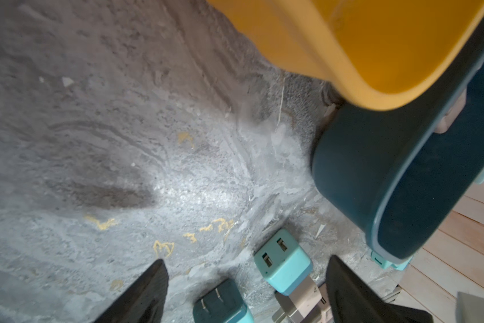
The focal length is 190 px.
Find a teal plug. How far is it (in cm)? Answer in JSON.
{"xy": [283, 262], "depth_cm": 16.1}
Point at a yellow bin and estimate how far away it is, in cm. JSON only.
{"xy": [376, 36], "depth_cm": 10.2}
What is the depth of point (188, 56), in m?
0.094
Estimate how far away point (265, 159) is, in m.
0.141
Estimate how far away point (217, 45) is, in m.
0.098
